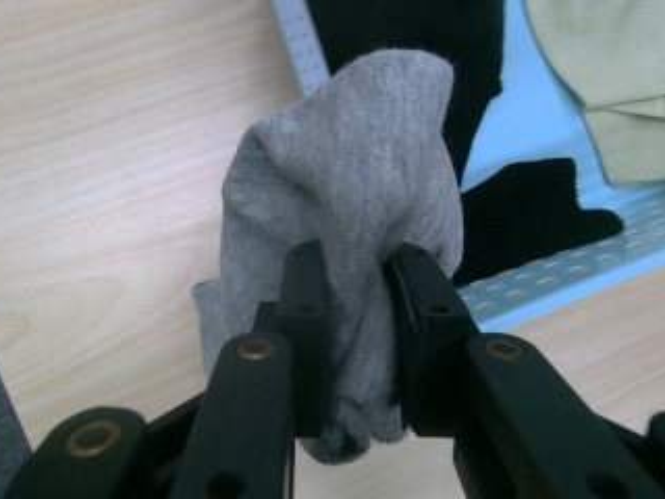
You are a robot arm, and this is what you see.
[request] Quick sanity check: the grey sock at pixel (360, 188) more than 22cm out from the camera?
[reply] No
[request] Judging by depth only, is the point at (360, 375) nearer to the viewer than the point at (125, 385)?
[reply] Yes
[request] What depth does the camera see the point at (30, 146) at in cm? Number only.
[reply] 21.6
[request] Distance from the grey sock at pixel (360, 188) to the point at (503, 25) in cm? Number only.
[reply] 21.2
[request] Next, the distance between the point at (632, 263) and the point at (25, 256). Use cm. Number only.
[reply] 27.5
[request] The point at (503, 25) and the point at (1, 179): which of them is farther from the lens?
[reply] point at (503, 25)
[request] Quick one: depth of the point at (25, 256) in cm? Number only.
[reply] 21.7
[request] If I'm looking through this camera, how far away is the point at (632, 263) in cm? Number only.
[reply] 18.5
